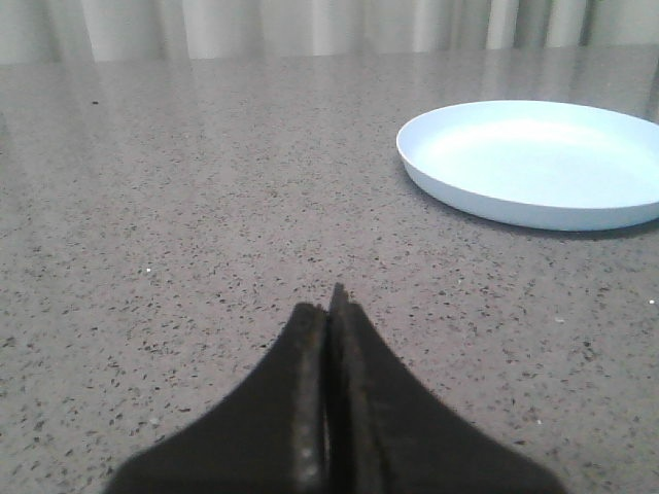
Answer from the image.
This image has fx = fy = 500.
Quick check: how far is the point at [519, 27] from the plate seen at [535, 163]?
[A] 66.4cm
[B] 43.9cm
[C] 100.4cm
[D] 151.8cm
B

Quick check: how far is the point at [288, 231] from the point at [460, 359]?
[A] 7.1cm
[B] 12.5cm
B

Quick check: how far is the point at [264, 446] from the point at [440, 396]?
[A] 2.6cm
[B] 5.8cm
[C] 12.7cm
C

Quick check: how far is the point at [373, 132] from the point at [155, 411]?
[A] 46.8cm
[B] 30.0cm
B

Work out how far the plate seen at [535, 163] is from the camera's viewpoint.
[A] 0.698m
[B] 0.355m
B

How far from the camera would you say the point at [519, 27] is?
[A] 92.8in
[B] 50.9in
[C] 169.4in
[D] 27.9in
D

